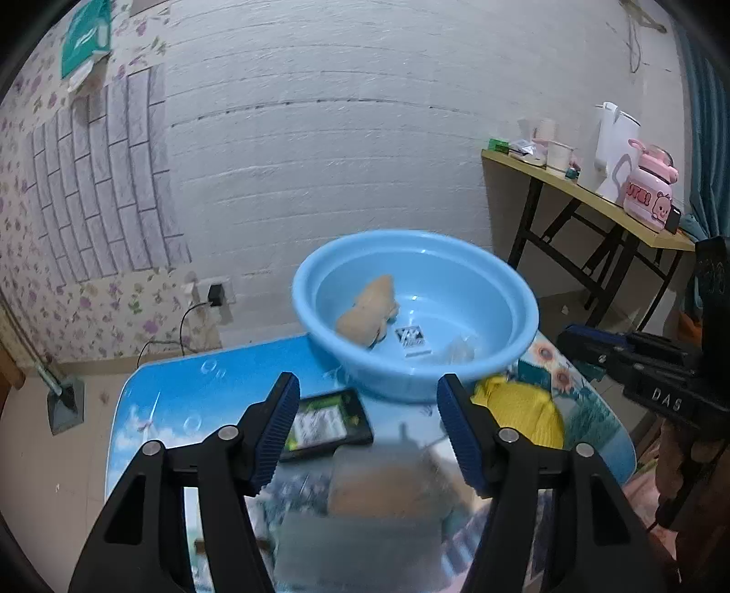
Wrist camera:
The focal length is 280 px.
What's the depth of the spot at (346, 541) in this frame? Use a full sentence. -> The image puts the spot at (346, 541) at a depth of 5.5 inches.
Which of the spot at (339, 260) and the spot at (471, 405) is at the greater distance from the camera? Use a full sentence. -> Comparing the spot at (471, 405) and the spot at (339, 260), the more distant object is the spot at (339, 260).
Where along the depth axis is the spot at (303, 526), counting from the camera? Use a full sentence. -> Along the camera's viewing axis, the spot at (303, 526) is 5.8 inches out.
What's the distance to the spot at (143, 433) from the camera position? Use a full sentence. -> The spot at (143, 433) has a depth from the camera of 8.2 inches.
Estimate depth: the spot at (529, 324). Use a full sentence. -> The depth at the spot at (529, 324) is 9.0 inches.
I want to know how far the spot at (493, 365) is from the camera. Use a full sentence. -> The range from the camera to the spot at (493, 365) is 7.5 inches.
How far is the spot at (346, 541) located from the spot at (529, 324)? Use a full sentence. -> The actual distance between the spot at (346, 541) and the spot at (529, 324) is close to 9.3 inches.
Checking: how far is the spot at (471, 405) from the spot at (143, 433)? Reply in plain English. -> Straight-line distance, the spot at (471, 405) to the spot at (143, 433): 12.7 inches.
